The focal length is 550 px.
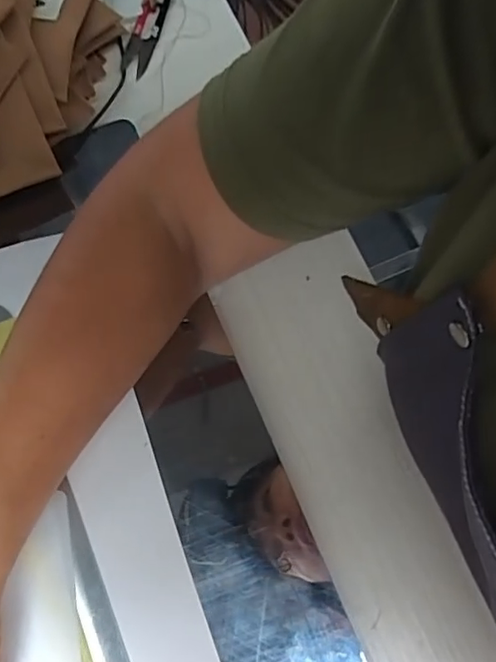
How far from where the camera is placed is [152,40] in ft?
1.564

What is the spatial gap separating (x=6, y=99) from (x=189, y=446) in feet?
1.453

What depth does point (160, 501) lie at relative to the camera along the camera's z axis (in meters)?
0.318

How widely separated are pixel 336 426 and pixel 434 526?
0.083m

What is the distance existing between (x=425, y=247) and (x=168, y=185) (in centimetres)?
12.2

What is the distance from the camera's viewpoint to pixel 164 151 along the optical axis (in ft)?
0.915

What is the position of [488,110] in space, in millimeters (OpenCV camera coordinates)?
(82, -74, 223)

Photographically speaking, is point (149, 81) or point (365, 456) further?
point (149, 81)

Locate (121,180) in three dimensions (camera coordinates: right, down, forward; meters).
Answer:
(-0.068, -0.072, 0.286)

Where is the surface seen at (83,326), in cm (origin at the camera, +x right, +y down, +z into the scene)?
(-8.2, 0.1, 26.0)

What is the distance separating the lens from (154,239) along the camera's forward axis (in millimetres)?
273

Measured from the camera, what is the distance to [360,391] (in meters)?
0.365

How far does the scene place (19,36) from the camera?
14.91 inches

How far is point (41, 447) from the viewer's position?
25.7 centimetres

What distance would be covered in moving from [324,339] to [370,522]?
0.123m

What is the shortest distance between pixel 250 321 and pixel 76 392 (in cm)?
15.0

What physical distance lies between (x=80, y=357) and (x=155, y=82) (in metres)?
0.280

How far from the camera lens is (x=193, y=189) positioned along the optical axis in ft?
0.877

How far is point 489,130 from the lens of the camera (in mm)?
228
